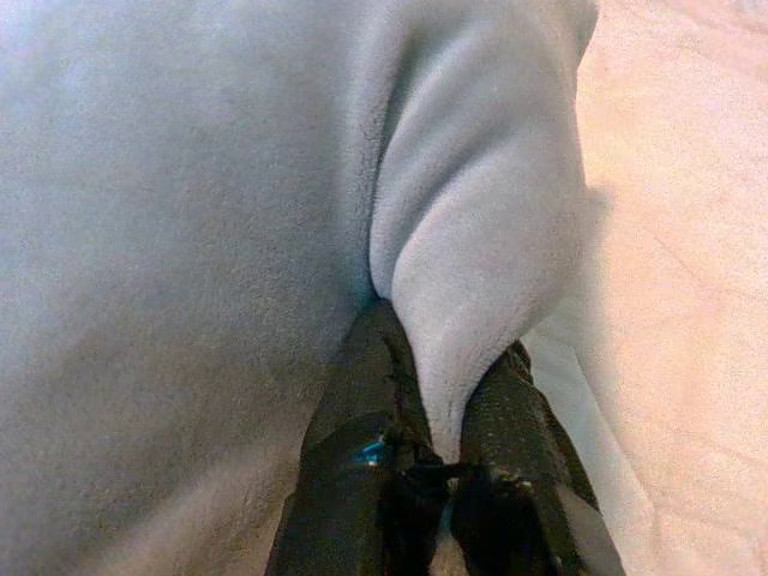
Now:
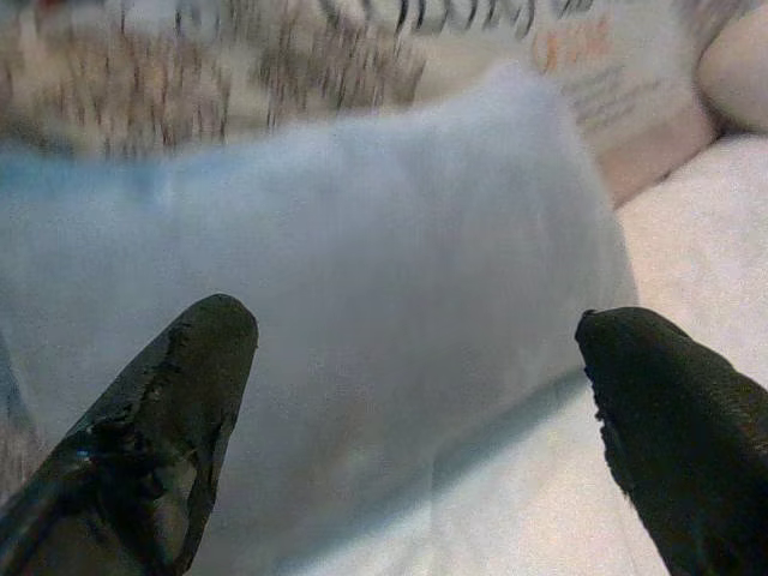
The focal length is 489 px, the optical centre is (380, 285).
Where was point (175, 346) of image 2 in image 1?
on the gripper
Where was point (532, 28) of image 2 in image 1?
out of view
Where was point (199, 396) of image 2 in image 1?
on the gripper
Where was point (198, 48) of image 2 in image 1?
out of view
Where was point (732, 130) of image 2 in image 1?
out of view
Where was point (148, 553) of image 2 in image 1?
on the gripper
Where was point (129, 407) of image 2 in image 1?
on the gripper
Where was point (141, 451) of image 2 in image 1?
on the gripper
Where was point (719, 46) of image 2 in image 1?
out of view
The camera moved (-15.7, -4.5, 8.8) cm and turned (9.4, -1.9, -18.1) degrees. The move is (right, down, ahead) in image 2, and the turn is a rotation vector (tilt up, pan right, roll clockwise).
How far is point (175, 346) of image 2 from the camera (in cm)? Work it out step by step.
In image 1: it moves with the camera, so can't triangulate
Depth ≈ 7.7 cm
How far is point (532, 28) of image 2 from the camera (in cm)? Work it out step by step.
In image 1: out of view, so can't triangulate
Depth ≈ 52.2 cm
